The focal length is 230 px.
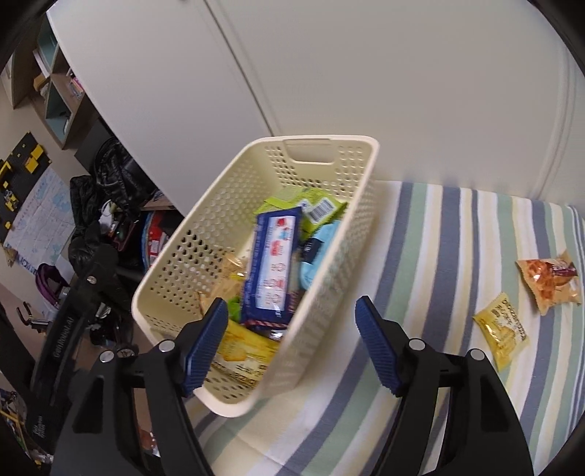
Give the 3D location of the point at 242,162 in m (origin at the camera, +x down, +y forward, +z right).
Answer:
(-0.113, 0.303, -0.070)

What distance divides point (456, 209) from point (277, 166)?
0.268 m

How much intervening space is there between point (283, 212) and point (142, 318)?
0.186 m

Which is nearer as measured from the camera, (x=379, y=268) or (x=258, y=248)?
(x=258, y=248)

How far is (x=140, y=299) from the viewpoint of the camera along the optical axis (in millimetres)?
212

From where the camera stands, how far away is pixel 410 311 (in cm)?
20.7

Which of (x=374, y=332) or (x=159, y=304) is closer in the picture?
(x=374, y=332)

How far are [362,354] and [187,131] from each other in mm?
451

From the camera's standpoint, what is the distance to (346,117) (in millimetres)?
254

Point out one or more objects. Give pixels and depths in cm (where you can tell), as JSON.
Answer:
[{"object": "striped bedspread", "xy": [456, 234], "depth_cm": 23.0}, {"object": "small yellow packet", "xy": [503, 329]}, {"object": "blue packet", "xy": [273, 273], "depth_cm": 18.4}, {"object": "orange packet", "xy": [548, 280]}]

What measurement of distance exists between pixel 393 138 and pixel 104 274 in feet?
1.107

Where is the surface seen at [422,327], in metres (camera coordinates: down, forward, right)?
(0.089, 0.192, 0.135)

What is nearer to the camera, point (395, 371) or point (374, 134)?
point (395, 371)

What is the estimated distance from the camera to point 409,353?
6.6 centimetres

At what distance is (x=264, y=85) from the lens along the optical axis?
24.6 cm

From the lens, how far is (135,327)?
143.6cm

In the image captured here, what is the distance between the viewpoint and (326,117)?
0.265 m

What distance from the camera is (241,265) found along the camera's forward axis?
0.914 feet
